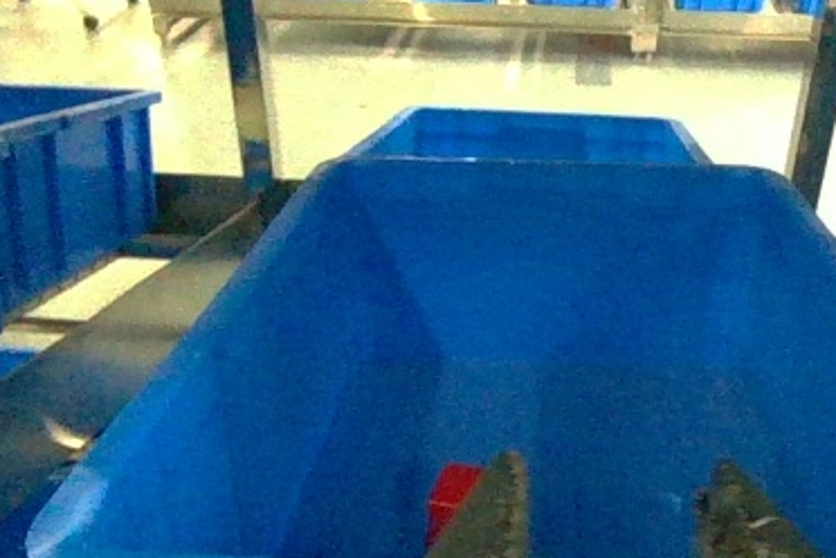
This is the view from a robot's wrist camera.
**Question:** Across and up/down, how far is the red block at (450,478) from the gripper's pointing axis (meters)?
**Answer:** left: 0.051 m; down: 0.276 m

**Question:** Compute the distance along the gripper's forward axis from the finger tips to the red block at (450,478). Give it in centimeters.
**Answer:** about 31.2 cm

